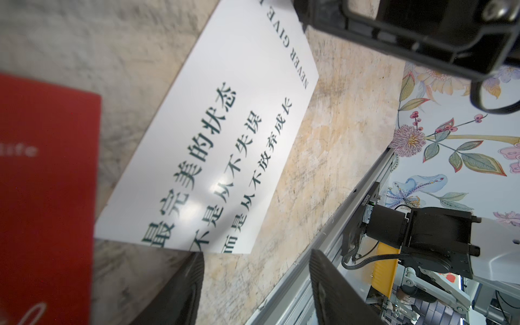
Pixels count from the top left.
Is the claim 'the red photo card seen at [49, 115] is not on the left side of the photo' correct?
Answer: no
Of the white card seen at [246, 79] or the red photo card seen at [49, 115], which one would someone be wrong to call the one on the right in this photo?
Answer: the red photo card
